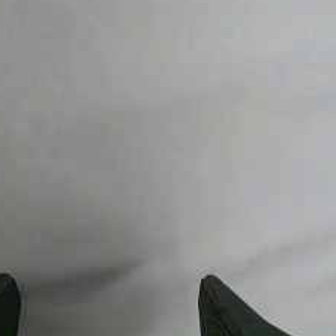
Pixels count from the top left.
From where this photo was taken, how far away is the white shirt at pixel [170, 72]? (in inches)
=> approximately 6 in
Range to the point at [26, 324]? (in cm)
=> approximately 15 cm
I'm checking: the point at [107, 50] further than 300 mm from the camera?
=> nope
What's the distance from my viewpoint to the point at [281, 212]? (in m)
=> approximately 0.18 m
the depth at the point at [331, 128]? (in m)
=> approximately 0.19 m
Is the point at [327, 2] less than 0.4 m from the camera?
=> yep
